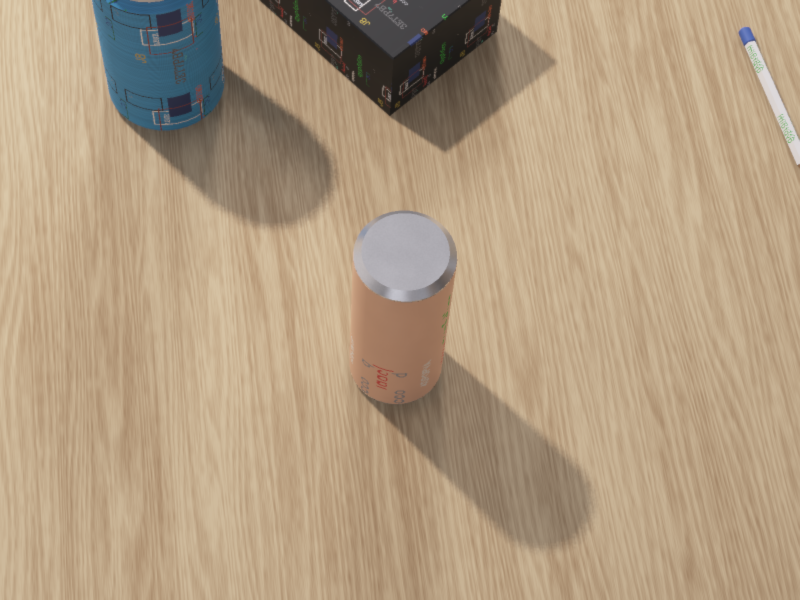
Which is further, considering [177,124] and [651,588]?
[177,124]

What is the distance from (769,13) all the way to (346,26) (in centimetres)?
28.5

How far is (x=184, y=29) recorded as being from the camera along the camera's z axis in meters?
0.982

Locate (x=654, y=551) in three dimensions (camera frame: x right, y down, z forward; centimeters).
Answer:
(14.0, 13.8, 95.7)

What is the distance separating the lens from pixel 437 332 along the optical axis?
3.033 feet

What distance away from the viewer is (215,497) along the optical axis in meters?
0.961

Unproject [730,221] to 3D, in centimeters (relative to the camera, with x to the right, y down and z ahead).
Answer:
(20.0, -4.8, 105.7)

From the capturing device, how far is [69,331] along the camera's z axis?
1.004 m

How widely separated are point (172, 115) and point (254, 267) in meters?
0.107

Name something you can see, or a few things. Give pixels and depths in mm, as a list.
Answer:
- can (400, 305): 879 mm

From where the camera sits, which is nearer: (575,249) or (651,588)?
(651,588)

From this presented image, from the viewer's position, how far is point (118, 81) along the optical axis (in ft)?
3.388

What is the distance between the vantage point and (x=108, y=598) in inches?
36.69

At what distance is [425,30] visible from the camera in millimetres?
1038

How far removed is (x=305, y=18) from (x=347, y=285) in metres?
0.178

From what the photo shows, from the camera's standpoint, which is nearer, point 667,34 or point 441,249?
point 441,249

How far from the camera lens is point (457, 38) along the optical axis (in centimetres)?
107.5

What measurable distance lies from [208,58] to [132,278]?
13.7 cm
